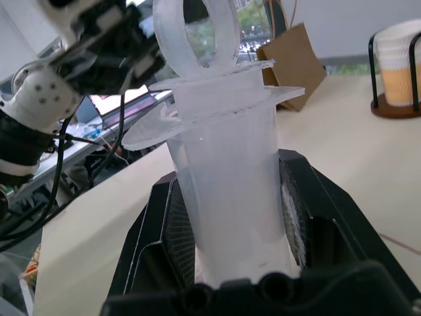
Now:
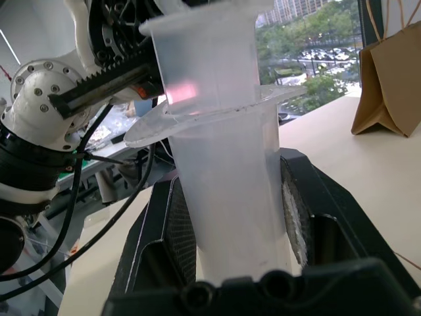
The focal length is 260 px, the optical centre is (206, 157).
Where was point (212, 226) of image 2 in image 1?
moved
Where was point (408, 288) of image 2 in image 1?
on the gripper
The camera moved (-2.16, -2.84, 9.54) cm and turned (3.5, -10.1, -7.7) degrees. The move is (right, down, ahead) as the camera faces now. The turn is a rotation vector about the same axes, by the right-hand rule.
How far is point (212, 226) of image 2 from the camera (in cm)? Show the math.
Same point in image 1: it moved, so can't triangulate
Estimated depth ~ 8.2 cm
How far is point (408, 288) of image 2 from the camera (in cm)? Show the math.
Same point in image 1: it moves with the camera, so can't triangulate
Estimated depth ~ 5.2 cm
